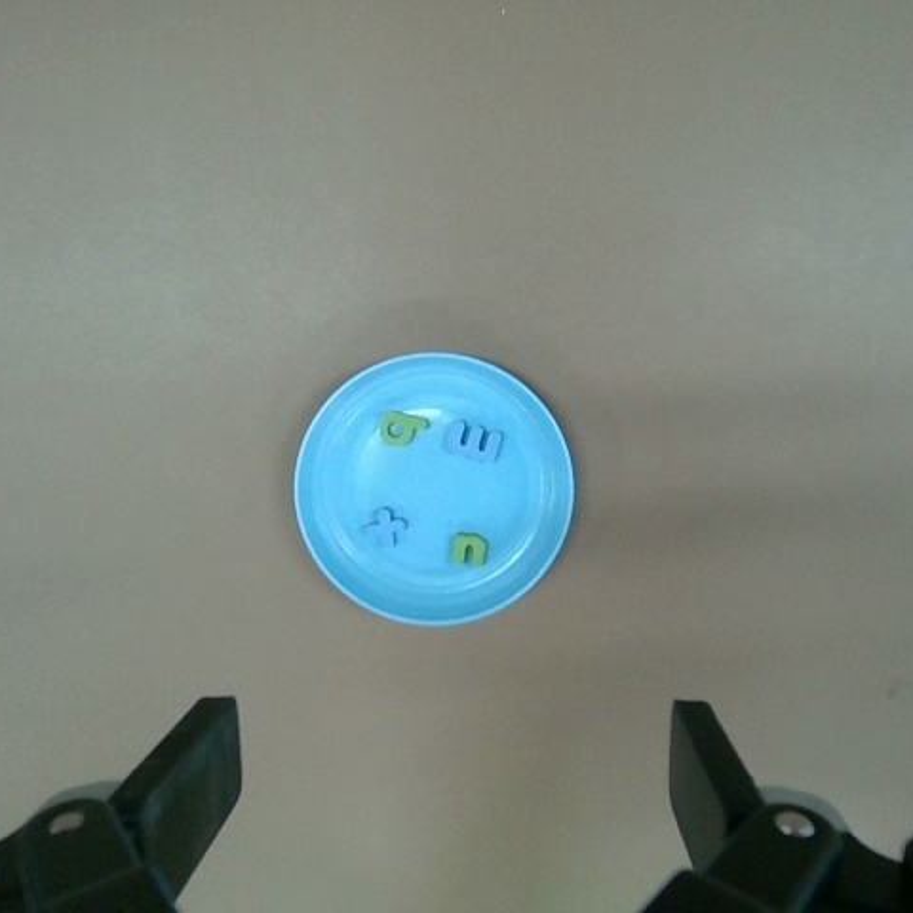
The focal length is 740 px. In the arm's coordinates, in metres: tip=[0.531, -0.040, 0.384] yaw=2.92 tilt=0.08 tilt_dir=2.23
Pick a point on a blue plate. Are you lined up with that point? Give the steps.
Blue plate: at (432, 485)
Where the gripper would land: (456, 478)
Error right in the picture ≈ -0.018 m
Error up in the picture ≈ -0.005 m
Picture right, in the arm's axes = (cos(yaw), sin(yaw)) = (cos(2.92), sin(2.92)) = (-0.976, 0.220)
Picture up, in the arm's axes = (-sin(yaw), cos(yaw)) = (-0.220, -0.976)
Move = error right × picture right + error up × picture up = -0.018 × (-0.976, 0.220) + (-0.005) × (-0.220, -0.976) = (0.019, 0.001) m
Target = tip + move = (0.531, -0.040) + (0.019, 0.001) = (0.550, -0.039) m
Length of the move = √(0.019² + 0.001²) = 0.019 m
Lined up (within 0.02 m)? 0.019 < 0.02, so yes
